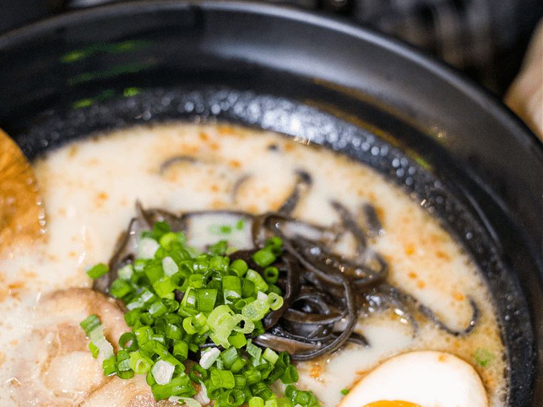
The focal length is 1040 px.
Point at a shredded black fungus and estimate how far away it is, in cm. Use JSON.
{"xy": [307, 277], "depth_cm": 34.4}
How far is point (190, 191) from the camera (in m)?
0.37
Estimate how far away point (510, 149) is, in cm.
33.5
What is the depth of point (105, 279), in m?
0.34
